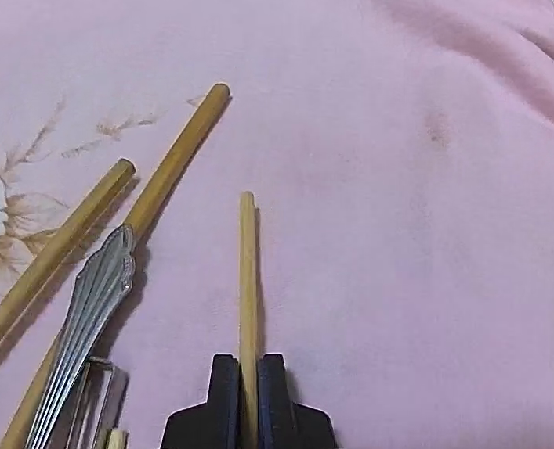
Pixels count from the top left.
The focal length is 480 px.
At which pixel can you see a thin pale chopstick, and how far away, in cm? -> (248,270), 14 cm
